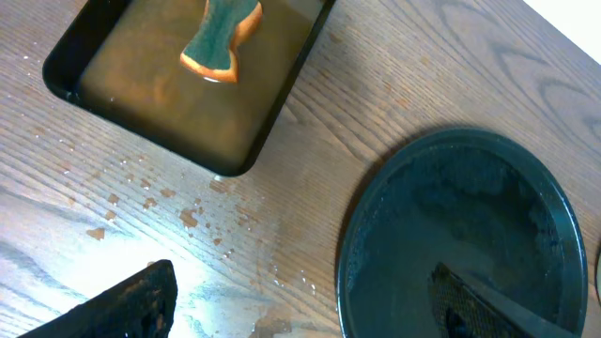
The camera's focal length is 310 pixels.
sensor-to-point x=45, y=178 distance: 27.0 cm
point x=505, y=137 to the green-orange sponge at x=221, y=38 dist: 36.7 cm
point x=101, y=38 distance from viewpoint: 28.7 cm
distance point x=572, y=210 to point x=45, y=178: 61.3 cm
point x=301, y=257 to point x=26, y=135 straight line: 28.1 cm
point x=505, y=137 observed depth: 39.3 cm
